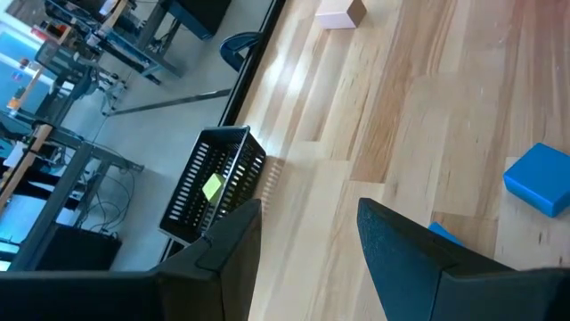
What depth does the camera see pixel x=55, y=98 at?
3.82 m
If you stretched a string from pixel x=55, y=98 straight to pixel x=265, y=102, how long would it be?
4.62 m
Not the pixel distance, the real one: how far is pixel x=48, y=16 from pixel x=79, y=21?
0.41 m
